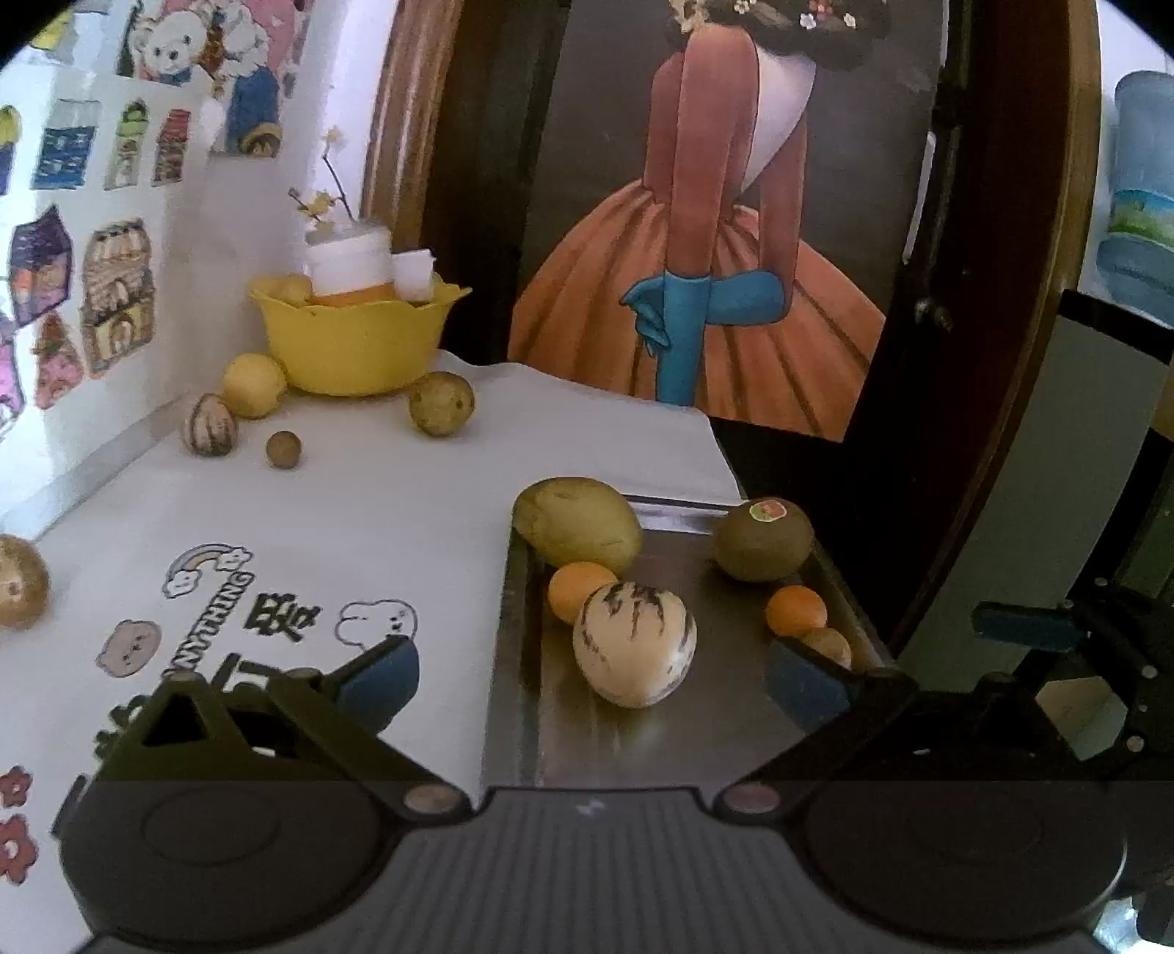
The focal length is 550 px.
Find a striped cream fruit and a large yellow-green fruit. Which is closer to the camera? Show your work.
Striped cream fruit: at (633, 634), depth ≈ 21.3 cm
Large yellow-green fruit: at (572, 518), depth ≈ 28.0 cm
Comparison: 21.3 < 28.0
Closer: striped cream fruit
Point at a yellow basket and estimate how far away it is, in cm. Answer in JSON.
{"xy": [376, 346], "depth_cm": 42.3}
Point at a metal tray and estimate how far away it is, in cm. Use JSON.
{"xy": [552, 733], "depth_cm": 21.2}
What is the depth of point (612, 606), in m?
0.222
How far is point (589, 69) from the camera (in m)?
0.592
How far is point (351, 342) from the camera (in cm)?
40.7
